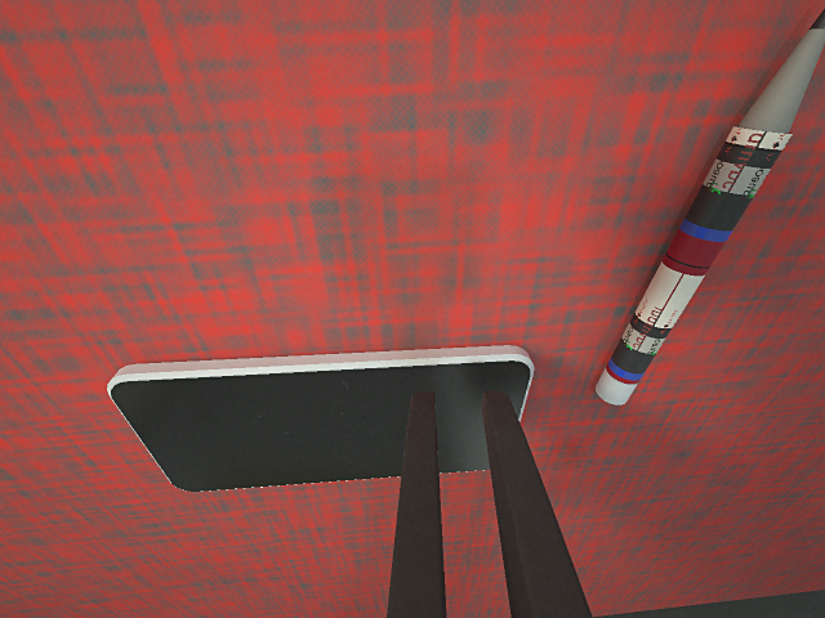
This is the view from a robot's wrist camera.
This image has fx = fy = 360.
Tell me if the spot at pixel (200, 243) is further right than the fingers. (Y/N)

N

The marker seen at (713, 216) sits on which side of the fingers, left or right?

right

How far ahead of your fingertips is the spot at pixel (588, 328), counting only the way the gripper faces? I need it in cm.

around 4.0 cm

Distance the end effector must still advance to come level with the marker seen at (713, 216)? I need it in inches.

around 1.4 in

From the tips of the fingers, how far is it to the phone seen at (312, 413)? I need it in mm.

around 67 mm

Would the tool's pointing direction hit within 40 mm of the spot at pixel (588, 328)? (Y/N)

N

